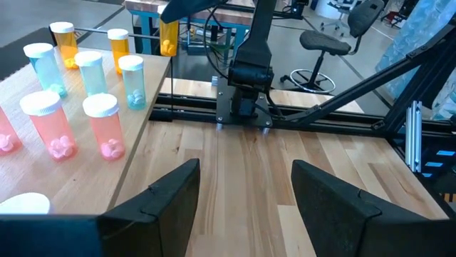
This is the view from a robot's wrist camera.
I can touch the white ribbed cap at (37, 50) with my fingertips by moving 22.6 cm left, 5.2 cm up and 17.4 cm forward.
